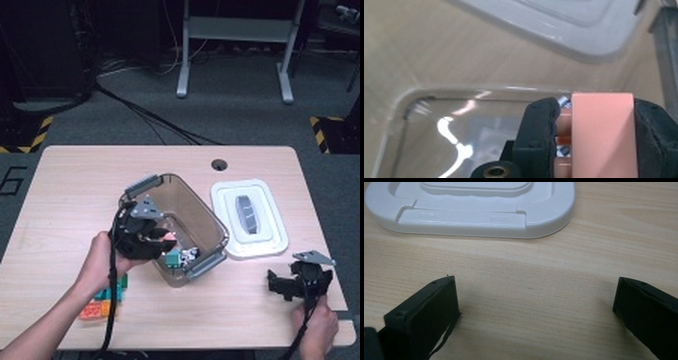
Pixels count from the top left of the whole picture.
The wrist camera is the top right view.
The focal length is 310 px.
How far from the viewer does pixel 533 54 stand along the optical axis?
323 millimetres

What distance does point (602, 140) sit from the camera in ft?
0.336

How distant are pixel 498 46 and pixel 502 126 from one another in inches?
3.62

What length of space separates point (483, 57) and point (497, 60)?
0.014m

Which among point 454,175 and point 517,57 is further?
point 517,57

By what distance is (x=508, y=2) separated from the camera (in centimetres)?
22.6

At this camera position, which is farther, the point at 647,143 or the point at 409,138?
the point at 409,138

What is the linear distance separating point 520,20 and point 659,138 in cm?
18.3

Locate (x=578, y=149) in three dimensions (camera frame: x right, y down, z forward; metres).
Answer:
(0.020, 0.020, 0.102)

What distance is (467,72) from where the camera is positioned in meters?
0.318

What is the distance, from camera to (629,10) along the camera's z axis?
208mm

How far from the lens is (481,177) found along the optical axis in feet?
0.239

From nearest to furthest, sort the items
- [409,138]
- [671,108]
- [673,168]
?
[673,168], [671,108], [409,138]

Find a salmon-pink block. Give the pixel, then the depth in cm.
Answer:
(604, 144), 10.1 cm

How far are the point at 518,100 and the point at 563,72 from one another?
0.054 meters

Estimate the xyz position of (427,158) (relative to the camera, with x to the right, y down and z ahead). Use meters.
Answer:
(-0.079, 0.060, 0.276)

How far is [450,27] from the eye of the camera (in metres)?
0.255

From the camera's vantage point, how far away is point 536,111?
0.108 meters
